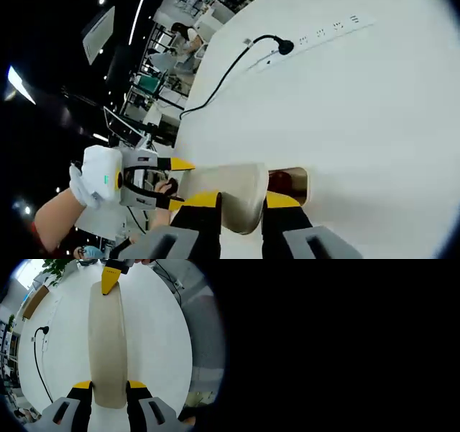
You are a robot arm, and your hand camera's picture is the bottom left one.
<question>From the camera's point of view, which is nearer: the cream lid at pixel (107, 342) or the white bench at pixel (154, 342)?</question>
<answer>the cream lid</answer>
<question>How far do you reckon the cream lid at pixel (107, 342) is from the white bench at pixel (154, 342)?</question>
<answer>about 6.0 inches</answer>
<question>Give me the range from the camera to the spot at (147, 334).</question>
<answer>about 7.8 inches</answer>
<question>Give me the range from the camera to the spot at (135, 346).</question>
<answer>about 7.7 inches</answer>
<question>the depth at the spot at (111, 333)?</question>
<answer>about 4.1 inches</answer>
